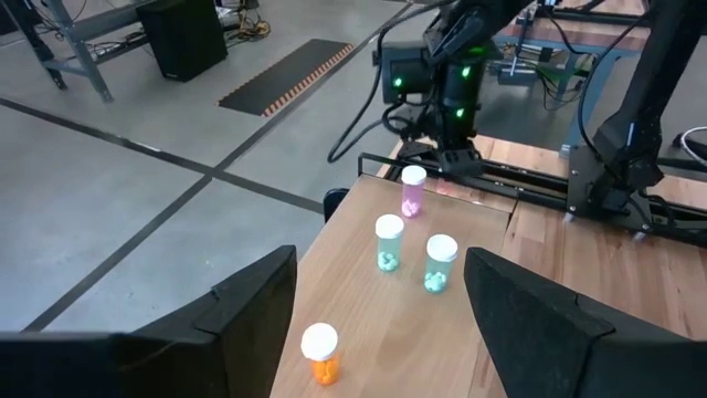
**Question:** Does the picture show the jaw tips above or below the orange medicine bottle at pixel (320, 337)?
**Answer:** In the picture, the jaw tips are above the orange medicine bottle at pixel (320, 337).

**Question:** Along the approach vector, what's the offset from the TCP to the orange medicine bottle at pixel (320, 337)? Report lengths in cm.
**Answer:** About 12 centimetres.

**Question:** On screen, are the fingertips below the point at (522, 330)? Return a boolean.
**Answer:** False.

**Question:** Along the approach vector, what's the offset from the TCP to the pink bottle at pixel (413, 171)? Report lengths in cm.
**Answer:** About 29 centimetres.

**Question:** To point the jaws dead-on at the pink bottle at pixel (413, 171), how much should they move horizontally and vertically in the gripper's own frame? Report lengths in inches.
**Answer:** The alignment correction needed for the pink bottle at pixel (413, 171) in the tool frame is 2 inches right and 2 inches down.

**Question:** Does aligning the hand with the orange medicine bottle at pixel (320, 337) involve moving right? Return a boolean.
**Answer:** false

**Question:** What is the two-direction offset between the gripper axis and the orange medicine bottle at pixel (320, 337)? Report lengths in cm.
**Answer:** The in-plane displacement from the gripper axis to the orange medicine bottle at pixel (320, 337) amounts to 4 centimetres left and 13 centimetres down.

